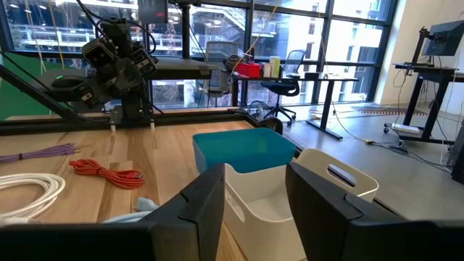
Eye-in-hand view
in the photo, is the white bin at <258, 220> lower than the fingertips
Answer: Yes.
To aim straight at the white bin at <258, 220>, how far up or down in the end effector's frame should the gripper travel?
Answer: 111 mm down.
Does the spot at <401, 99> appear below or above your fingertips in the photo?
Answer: Above.
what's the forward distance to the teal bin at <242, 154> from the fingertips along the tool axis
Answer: 264 mm.
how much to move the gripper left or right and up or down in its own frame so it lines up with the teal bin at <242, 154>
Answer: 1 mm left, 123 mm down.
